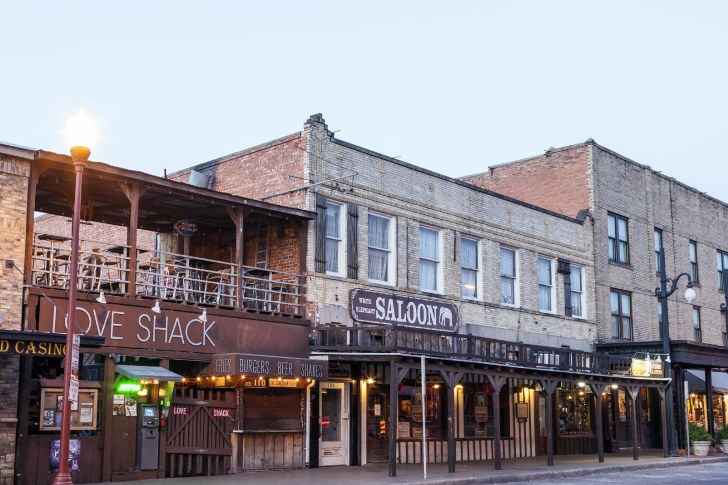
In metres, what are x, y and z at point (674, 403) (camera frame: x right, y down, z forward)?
(11.91, 6.20, 32.54)

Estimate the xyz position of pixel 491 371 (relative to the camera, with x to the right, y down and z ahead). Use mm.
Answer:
(3213, 3263, 21306)

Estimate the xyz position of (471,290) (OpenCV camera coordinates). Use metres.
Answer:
(3.29, 1.48, 26.05)

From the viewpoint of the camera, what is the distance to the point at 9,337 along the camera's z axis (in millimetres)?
13593

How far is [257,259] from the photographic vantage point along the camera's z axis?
74.1 ft

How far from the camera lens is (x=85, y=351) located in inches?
663

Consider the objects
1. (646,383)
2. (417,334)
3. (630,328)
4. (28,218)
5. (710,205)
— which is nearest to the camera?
(28,218)

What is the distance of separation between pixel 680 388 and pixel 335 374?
1445 centimetres

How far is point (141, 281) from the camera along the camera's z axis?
61.0 feet

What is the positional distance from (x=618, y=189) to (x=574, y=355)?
35.6 feet

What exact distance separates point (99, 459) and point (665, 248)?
25574 mm

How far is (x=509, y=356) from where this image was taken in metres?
22.2

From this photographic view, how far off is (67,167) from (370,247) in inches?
350

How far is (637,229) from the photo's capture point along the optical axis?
3340 centimetres

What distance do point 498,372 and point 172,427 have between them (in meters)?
8.38

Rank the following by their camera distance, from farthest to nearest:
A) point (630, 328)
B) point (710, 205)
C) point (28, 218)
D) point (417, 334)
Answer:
point (710, 205) → point (630, 328) → point (417, 334) → point (28, 218)

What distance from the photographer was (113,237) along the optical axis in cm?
2915

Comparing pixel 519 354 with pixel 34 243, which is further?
pixel 519 354

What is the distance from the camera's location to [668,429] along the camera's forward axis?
28306mm

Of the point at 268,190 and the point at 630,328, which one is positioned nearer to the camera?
the point at 268,190

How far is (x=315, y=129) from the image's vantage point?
21999 mm

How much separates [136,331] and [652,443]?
2291 centimetres

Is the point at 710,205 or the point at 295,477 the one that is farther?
the point at 710,205
